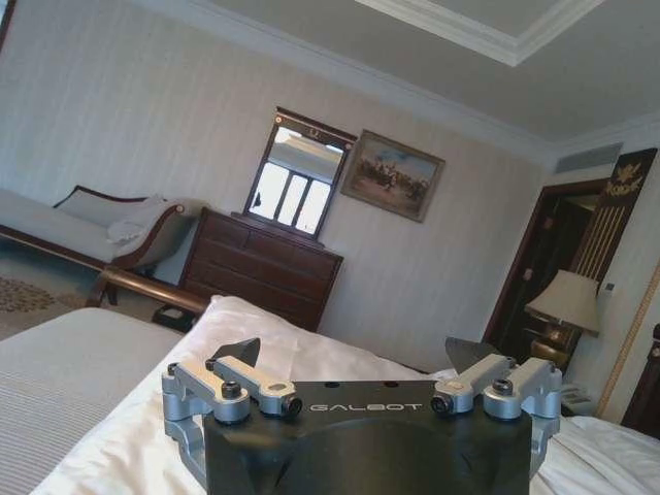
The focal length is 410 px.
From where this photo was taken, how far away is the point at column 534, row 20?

The depth is 2417mm.

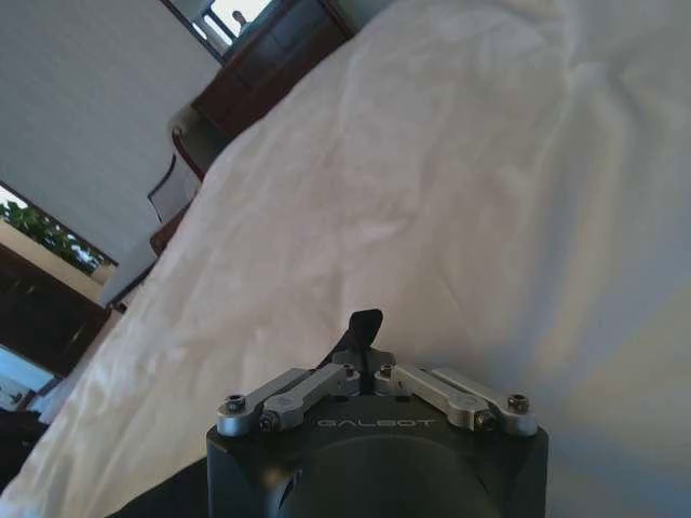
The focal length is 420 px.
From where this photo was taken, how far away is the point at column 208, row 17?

The depth is 3052mm.

